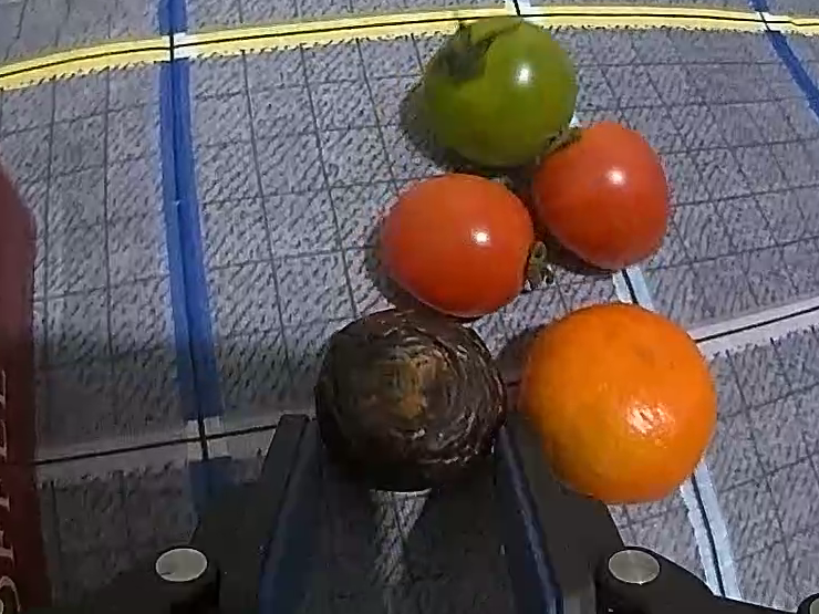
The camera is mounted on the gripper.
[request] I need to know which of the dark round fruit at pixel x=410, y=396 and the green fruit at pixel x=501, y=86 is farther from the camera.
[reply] The green fruit
